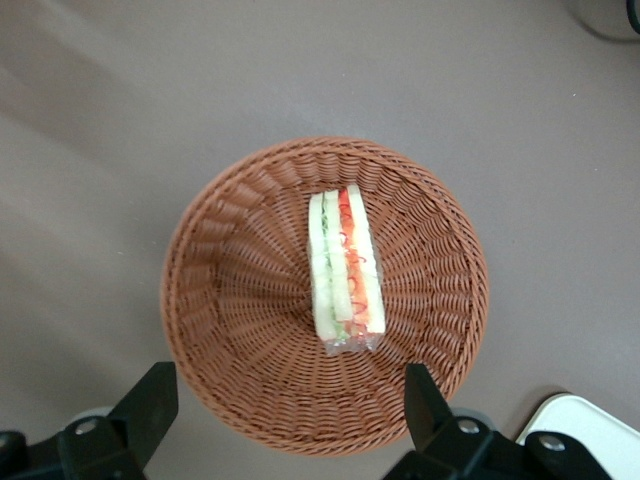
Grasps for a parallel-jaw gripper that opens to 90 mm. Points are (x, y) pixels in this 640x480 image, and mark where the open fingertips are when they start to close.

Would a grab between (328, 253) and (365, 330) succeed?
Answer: No

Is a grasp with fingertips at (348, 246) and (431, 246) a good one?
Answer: No

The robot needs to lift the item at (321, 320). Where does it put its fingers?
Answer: [[303, 294], [390, 290]]

